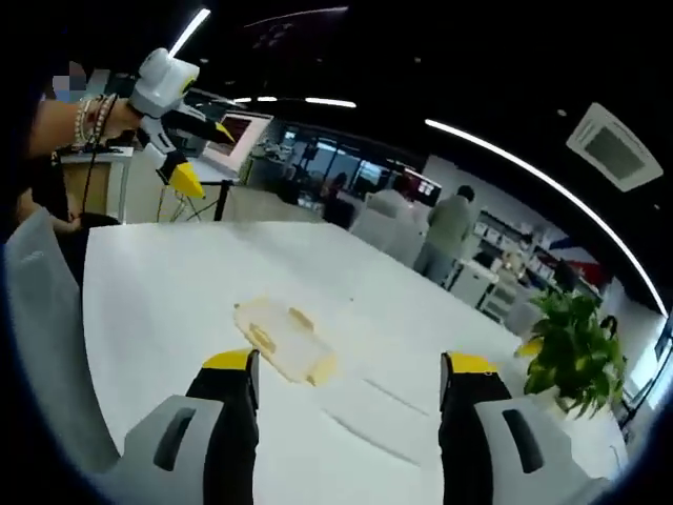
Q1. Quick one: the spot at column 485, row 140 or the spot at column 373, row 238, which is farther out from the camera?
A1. spot at column 485, row 140

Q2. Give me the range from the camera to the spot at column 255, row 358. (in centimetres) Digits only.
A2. 9

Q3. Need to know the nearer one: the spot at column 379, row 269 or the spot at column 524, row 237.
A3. spot at column 379, row 269

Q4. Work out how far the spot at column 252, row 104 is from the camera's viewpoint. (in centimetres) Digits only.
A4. 69

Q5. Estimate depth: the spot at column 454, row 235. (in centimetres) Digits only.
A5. 229

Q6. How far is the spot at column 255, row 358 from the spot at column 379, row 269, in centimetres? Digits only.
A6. 82

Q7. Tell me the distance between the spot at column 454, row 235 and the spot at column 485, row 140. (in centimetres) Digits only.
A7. 262

